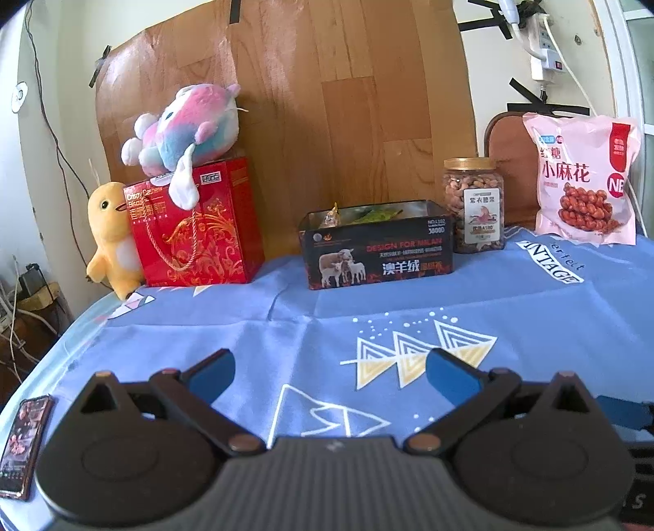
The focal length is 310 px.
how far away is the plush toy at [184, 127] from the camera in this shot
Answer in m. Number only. 0.35
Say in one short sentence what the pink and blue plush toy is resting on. The pink and blue plush toy is on top of the red gift bag.
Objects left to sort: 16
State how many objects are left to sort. 16 objects
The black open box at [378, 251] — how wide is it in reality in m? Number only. 0.20
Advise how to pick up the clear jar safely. Grip its sides firmly and keep it upright
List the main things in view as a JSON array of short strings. ["yellow duck plush", "pink and blue plush toy", "red gift bag", "black open box", "clear jar of nuts", "pink snack bag", "phone", "blue tablecloth", "power strip"]
